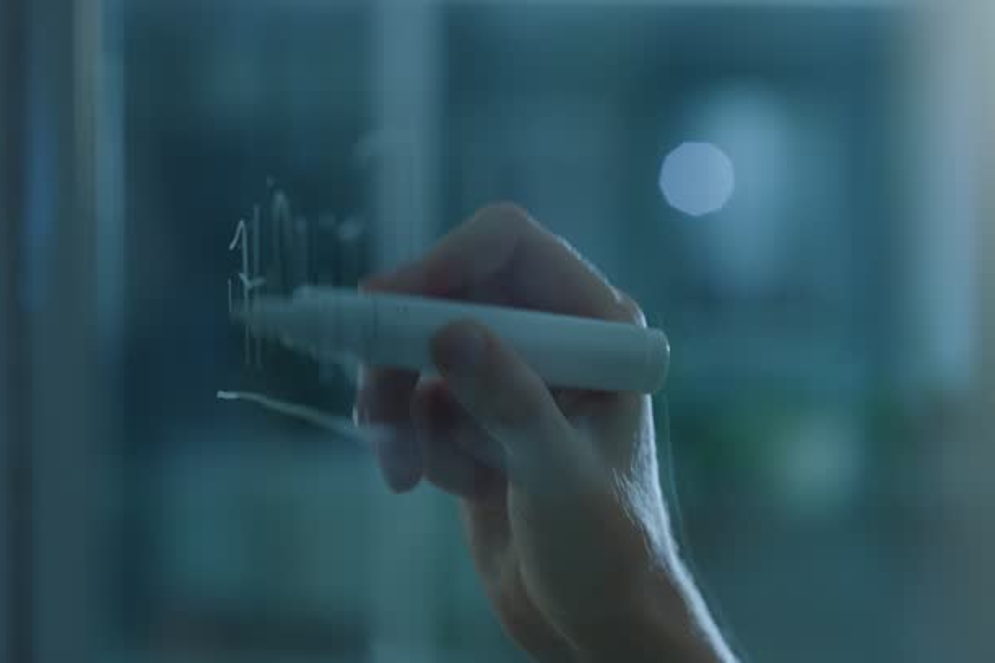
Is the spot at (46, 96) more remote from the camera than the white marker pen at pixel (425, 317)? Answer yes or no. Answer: yes
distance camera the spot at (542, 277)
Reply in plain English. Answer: That's 56.8cm.
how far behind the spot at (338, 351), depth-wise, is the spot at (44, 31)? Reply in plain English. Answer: Approximately 10.6cm.
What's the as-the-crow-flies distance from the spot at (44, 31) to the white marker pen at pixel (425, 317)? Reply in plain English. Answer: I get 19.4cm.
